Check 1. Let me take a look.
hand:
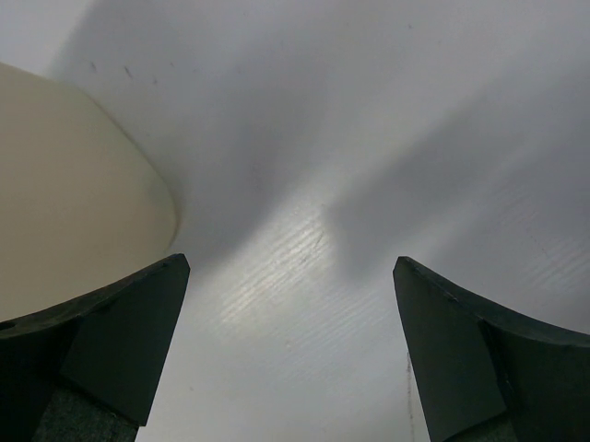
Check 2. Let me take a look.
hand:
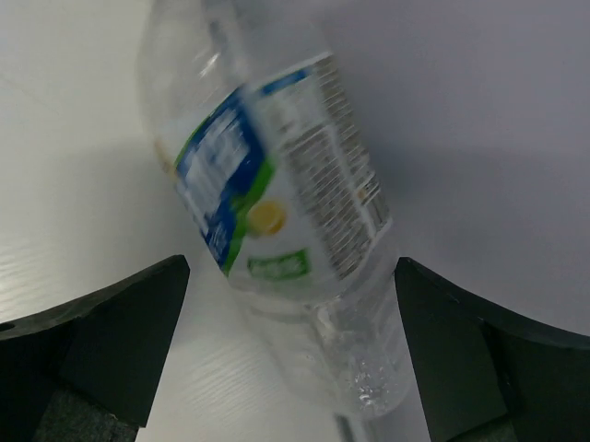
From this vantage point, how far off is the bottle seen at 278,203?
107 mm.
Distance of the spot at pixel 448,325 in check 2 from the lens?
92 mm.
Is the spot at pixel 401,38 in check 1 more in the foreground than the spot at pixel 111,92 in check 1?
Yes.
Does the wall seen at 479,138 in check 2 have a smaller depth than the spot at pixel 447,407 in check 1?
No.
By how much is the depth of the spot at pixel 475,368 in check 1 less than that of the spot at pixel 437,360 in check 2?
22 mm.
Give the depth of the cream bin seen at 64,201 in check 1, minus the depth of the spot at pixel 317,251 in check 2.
77 mm.
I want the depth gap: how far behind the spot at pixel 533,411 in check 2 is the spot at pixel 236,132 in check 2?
39 mm.
